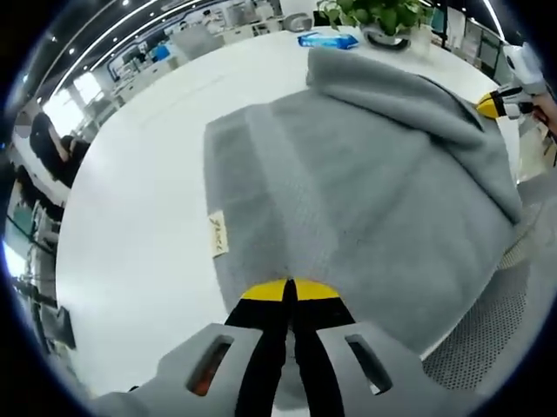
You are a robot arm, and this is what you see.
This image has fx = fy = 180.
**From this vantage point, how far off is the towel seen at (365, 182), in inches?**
~5.7 inches.

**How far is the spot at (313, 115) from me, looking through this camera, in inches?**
~8.1 inches.

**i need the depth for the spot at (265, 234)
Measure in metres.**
~0.140 metres.

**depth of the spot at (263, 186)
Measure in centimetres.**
~16.3 centimetres.

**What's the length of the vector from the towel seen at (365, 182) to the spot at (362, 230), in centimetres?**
~4.4 centimetres.

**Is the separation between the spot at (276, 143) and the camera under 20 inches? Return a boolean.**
True

